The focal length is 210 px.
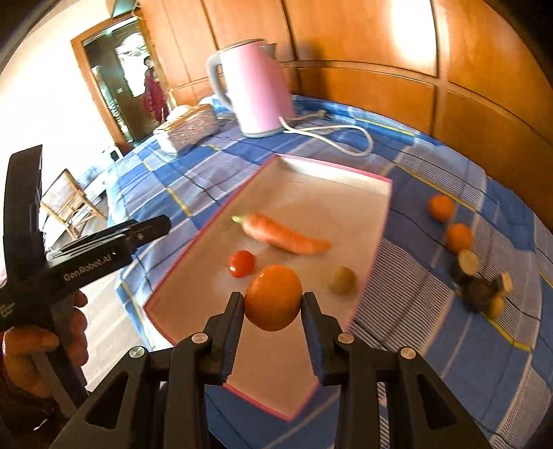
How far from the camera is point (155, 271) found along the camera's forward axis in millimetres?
270

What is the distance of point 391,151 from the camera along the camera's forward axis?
334 mm

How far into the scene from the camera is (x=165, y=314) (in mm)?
214

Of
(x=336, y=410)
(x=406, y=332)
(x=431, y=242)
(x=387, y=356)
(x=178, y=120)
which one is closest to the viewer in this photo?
(x=387, y=356)

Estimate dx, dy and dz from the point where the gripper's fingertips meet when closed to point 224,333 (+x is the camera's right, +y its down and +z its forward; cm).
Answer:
(-2.0, 0.2, -4.9)

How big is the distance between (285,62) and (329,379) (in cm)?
70.1

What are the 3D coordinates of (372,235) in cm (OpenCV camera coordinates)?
(12.1, -0.5, 23.5)

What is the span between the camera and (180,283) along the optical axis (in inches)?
9.31

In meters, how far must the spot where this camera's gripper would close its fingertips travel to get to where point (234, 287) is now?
0.108

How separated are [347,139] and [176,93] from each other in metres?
1.311

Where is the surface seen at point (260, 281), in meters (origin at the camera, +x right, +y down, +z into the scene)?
(-0.006, 0.023, 0.117)

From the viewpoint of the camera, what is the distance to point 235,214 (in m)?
0.289

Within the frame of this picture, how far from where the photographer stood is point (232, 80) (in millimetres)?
373

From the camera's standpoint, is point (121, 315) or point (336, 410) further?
point (121, 315)

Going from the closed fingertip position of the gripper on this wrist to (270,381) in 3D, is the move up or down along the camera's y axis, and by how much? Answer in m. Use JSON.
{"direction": "down", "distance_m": 0.090}

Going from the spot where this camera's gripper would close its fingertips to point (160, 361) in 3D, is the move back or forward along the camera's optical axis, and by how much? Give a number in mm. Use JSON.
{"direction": "back", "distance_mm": 64}

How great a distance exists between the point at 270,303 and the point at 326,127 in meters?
0.459

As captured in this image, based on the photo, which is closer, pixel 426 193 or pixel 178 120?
pixel 426 193

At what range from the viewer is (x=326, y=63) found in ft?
1.260

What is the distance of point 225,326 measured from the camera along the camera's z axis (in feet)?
0.278

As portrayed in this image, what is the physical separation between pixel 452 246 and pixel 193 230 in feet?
1.172

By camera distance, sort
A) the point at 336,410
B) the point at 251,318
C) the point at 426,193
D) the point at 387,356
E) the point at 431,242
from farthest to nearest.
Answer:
the point at 426,193 > the point at 431,242 > the point at 336,410 > the point at 251,318 > the point at 387,356

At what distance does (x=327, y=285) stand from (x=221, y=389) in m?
0.151

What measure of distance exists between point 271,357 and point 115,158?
2463 mm

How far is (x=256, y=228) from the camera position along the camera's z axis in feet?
0.789

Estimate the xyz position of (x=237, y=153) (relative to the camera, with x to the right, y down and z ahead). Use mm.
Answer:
(-75, -190, 433)
